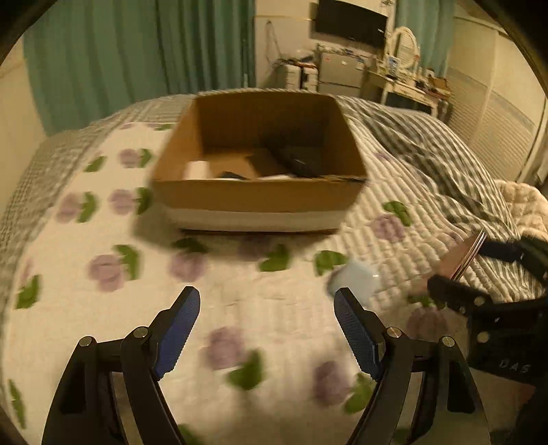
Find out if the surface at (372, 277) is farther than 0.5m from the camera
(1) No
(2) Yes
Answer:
1
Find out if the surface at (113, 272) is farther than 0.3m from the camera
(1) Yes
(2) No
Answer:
2
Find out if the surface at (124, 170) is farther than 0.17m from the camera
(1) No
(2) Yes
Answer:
2
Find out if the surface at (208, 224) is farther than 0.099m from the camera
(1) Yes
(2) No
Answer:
1
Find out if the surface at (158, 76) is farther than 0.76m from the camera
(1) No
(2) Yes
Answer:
2
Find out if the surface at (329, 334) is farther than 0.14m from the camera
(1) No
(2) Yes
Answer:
2
